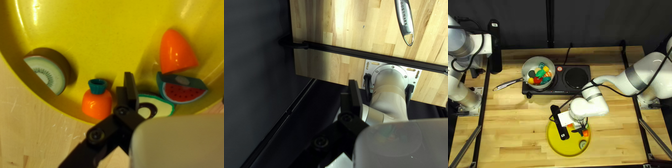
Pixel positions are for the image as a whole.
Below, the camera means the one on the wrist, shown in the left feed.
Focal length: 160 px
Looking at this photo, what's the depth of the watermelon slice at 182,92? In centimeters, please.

Its depth is about 17.3 cm.

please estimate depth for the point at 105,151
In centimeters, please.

The depth is 9.5 cm.

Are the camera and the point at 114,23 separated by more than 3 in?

yes

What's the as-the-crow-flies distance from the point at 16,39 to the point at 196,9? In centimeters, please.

Somewhere around 17.3 cm.

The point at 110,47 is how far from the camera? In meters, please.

It's roughly 0.170 m from the lens.

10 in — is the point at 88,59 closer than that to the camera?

yes

